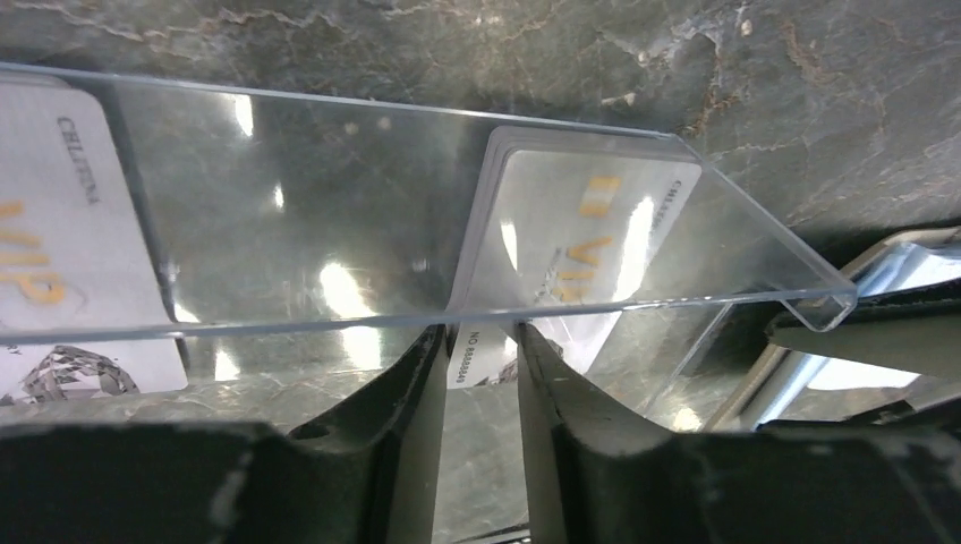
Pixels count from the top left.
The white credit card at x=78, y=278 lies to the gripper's left.
